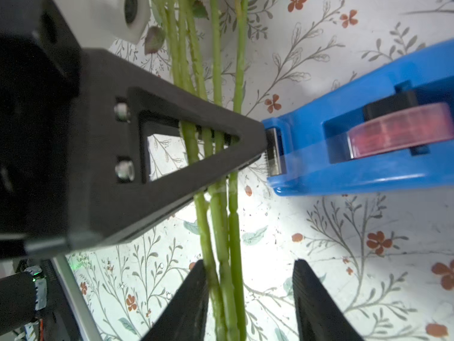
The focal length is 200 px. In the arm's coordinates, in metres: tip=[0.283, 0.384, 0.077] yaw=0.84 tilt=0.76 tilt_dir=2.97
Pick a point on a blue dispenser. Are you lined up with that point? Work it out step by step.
Blue dispenser: pixel (402, 121)
Going straight down, the gripper lands at: (289, 244)
Error right in the image ≈ 0.064 m
Error up in the image ≈ 0.062 m
Image right, in the arm's axes = (cos(yaw), sin(yaw)) = (cos(0.84), sin(0.84)) = (0.667, 0.745)
Image up, in the arm's axes = (-sin(yaw), cos(yaw)) = (-0.745, 0.667)
Move = error right · image right + error up · image up = 0.064 · (0.667, 0.745) + 0.062 · (-0.745, 0.667) = (-0.004, 0.089) m
Goal = tip + move = (0.283, 0.384) + (-0.004, 0.089) = (0.279, 0.473) m
Distance to move = √((-0.004)² + 0.089²) = 0.089 m
Lined up (within 0.02 m)? 0.089 ≥ 0.02, so no
